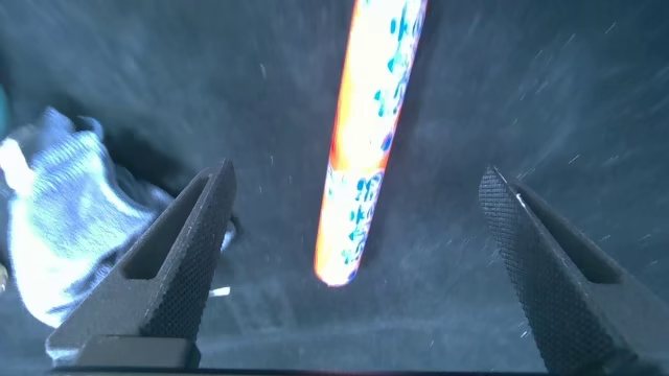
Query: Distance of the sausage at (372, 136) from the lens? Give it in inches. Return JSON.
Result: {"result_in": 5.8}
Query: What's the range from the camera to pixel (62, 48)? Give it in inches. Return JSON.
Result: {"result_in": 6.8}
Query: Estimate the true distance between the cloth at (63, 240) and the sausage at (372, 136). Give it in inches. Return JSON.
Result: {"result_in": 6.6}
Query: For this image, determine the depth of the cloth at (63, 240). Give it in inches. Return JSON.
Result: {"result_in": 6.9}
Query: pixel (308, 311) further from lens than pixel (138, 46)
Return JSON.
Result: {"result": true}
